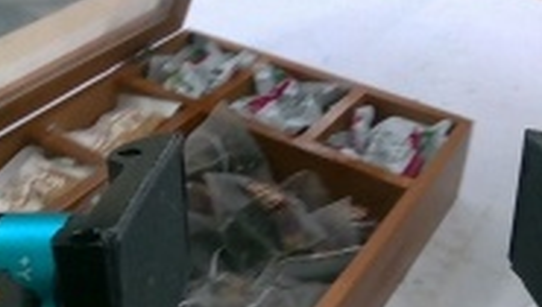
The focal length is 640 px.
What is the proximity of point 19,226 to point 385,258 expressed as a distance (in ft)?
0.657

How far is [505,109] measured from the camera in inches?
16.81

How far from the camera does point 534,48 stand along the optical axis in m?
0.499

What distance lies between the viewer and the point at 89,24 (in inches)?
13.04

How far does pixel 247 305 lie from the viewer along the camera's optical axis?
0.811 feet

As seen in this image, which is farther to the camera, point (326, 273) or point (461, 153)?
point (461, 153)

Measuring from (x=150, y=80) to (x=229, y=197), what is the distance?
12.8cm

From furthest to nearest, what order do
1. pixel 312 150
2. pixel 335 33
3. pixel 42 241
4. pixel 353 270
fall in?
pixel 335 33 → pixel 312 150 → pixel 353 270 → pixel 42 241

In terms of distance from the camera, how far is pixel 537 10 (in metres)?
0.558

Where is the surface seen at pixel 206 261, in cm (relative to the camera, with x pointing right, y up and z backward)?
(-2.8, -4.8, -28.1)

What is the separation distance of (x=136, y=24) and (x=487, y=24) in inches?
12.33

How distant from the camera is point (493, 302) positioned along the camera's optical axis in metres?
0.293

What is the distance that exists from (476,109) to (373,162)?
156 millimetres

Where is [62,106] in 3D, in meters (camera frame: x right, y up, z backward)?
(-0.110, 0.025, -0.341)

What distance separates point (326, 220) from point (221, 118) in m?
0.082

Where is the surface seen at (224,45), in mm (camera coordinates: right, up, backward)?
(-28, 66, -394)

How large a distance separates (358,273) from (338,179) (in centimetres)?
6.8

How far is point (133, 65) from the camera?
37.7 centimetres

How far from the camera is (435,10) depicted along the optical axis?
0.559m

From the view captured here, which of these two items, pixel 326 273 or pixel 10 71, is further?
pixel 10 71

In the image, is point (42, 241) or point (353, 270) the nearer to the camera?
point (42, 241)

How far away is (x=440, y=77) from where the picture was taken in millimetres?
464

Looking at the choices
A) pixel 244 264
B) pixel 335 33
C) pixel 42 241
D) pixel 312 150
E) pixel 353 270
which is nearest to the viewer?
pixel 42 241
